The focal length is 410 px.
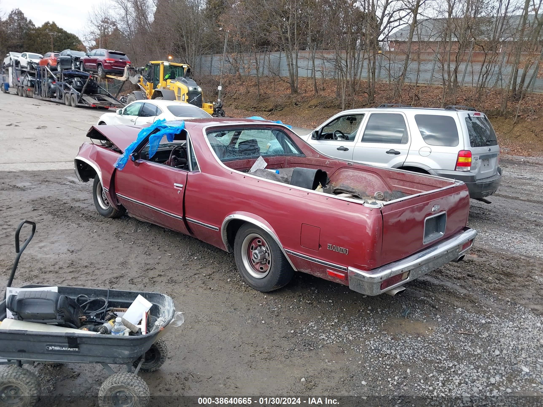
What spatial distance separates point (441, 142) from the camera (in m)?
6.65

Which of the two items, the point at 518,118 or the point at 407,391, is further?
the point at 518,118

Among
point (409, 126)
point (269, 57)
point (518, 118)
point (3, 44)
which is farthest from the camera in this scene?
point (3, 44)

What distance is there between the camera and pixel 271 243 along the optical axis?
4.03 m

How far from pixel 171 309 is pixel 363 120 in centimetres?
579

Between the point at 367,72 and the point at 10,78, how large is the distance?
87.0 ft

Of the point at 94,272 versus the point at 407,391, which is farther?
the point at 94,272

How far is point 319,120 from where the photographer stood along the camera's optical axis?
23.0m

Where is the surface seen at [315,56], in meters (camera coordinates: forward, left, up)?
(27.25, -2.91, 9.63)

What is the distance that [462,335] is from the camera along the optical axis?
3.66 meters

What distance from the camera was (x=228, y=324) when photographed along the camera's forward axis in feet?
12.4

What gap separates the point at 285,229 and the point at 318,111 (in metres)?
21.1

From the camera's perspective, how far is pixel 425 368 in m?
3.21

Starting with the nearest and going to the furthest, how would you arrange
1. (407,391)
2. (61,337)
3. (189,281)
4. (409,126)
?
(61,337) → (407,391) → (189,281) → (409,126)

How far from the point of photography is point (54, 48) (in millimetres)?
67562

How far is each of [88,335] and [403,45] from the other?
24031mm

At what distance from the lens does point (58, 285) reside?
326 centimetres

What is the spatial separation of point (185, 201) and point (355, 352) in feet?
8.13

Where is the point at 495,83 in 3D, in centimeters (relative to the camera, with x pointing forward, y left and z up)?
(1980, -1067, 575)

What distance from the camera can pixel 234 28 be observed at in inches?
1180

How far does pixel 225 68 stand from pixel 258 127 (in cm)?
3051

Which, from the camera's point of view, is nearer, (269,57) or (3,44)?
(269,57)

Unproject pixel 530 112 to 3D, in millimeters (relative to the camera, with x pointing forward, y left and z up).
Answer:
(17688, -11055, 3877)
